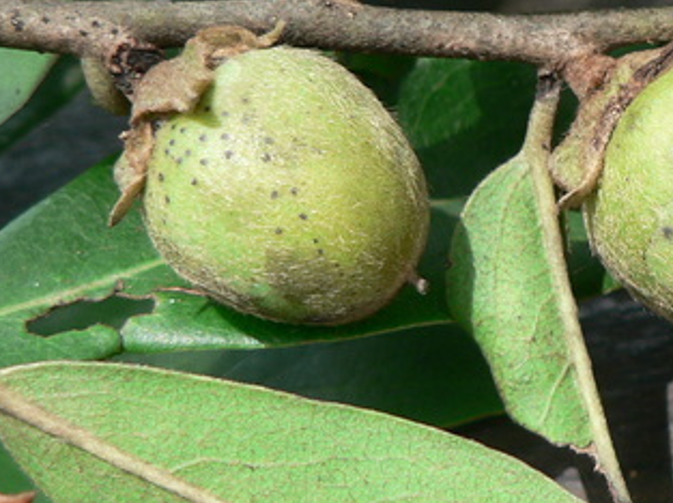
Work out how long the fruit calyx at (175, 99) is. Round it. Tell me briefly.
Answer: Somewhere around 2 centimeters.
